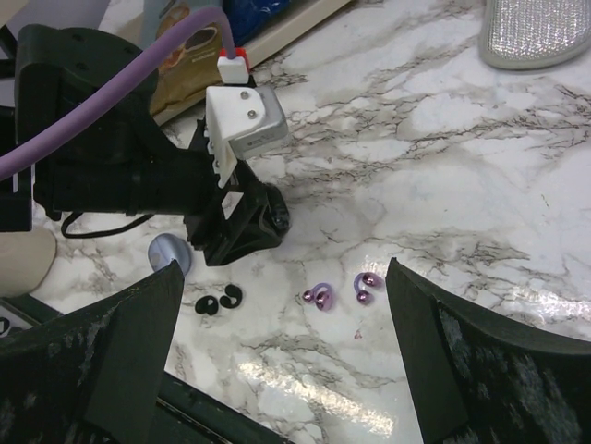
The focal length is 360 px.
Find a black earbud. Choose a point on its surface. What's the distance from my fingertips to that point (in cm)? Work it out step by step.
Where the fingertips would meet: pixel (283, 272), depth ≈ 14.9 cm
Black earbud: pixel (206, 305), depth ≈ 40.5 cm
Forward = object depth - fingertip depth = 40.5 - 14.9 = 25.6 cm
Right of the fingertips ≈ -9.6 cm
Down from the fingertips ≈ 7.2 cm
Distance = sqrt(forward^2 + right^2 + down^2) = sqrt(25.6^2 + (-9.6)^2 + 7.2^2) = 28.3 cm
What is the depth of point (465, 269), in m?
0.302
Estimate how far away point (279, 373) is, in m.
0.350
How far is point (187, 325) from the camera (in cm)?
41.6
